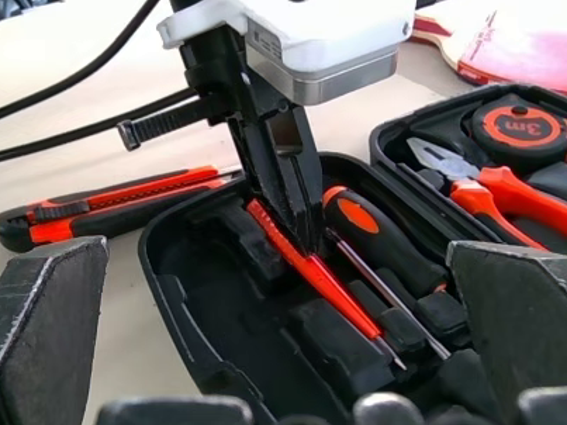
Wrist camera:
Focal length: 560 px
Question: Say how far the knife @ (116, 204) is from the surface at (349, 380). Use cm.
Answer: The real-world distance between the knife @ (116, 204) and the surface at (349, 380) is approximately 17.2 cm.

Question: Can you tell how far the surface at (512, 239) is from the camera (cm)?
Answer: In camera coordinates, the surface at (512, 239) has a depth of 26.6 cm.

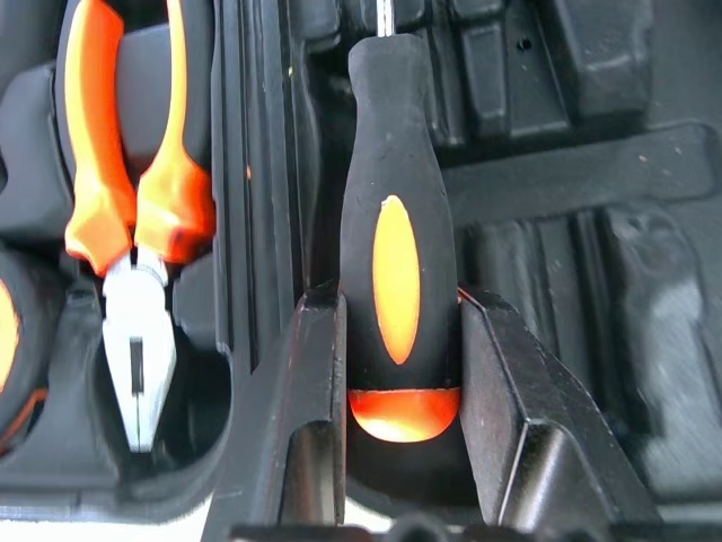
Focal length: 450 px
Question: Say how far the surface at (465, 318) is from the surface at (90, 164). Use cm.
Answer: The real-world distance between the surface at (465, 318) and the surface at (90, 164) is approximately 11.0 cm.

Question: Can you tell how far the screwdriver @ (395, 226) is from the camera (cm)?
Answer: In camera coordinates, the screwdriver @ (395, 226) has a depth of 8.1 cm.

